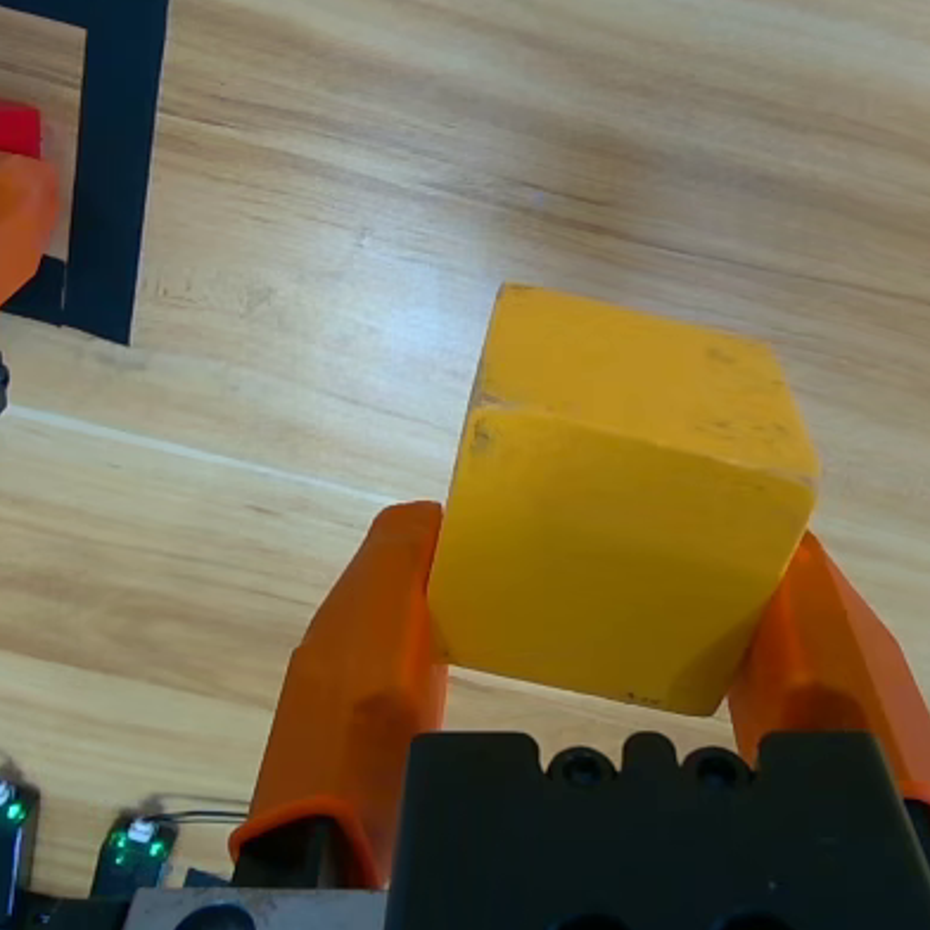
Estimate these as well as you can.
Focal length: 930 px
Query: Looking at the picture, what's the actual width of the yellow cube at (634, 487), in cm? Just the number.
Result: 4.2
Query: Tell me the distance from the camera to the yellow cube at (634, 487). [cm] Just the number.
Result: 11.0
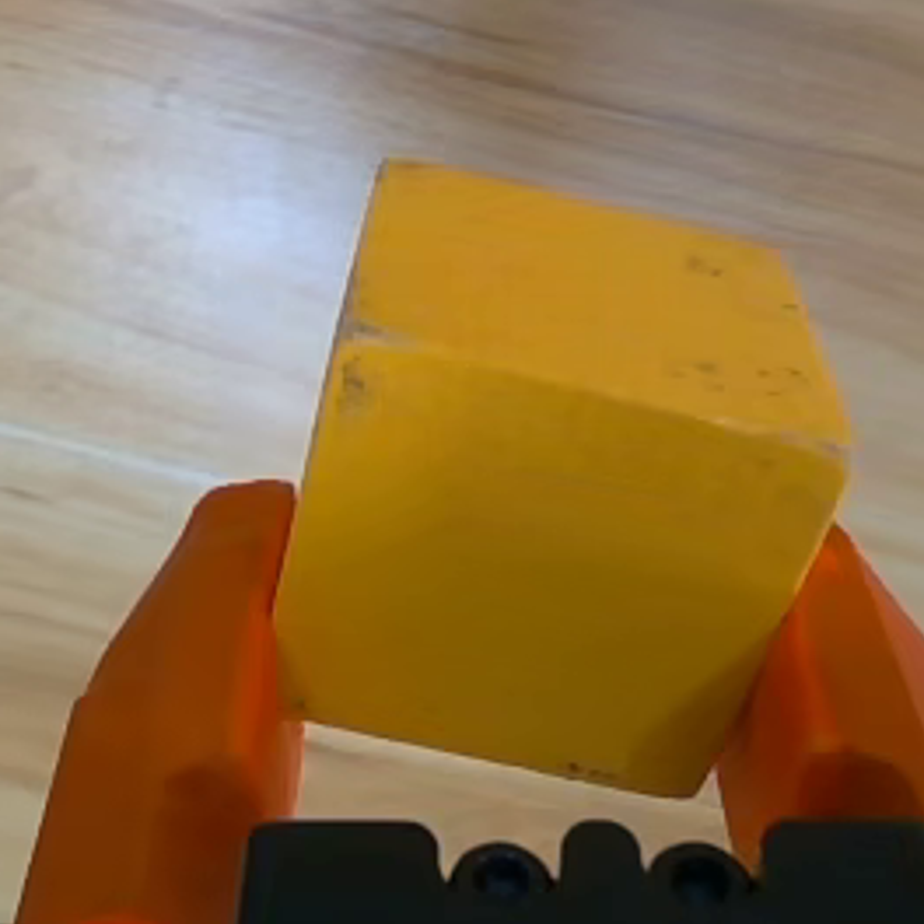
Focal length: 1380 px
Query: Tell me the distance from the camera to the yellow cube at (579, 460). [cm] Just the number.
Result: 11.1
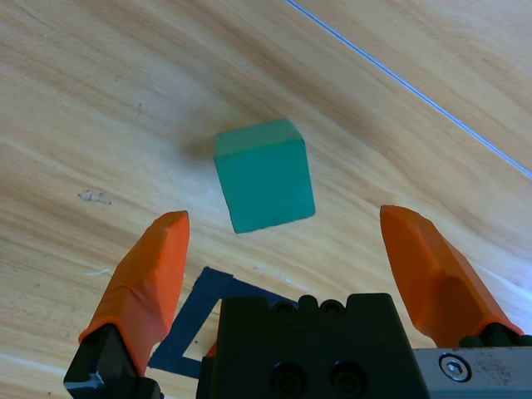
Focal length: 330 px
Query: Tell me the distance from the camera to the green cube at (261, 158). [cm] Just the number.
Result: 14.3
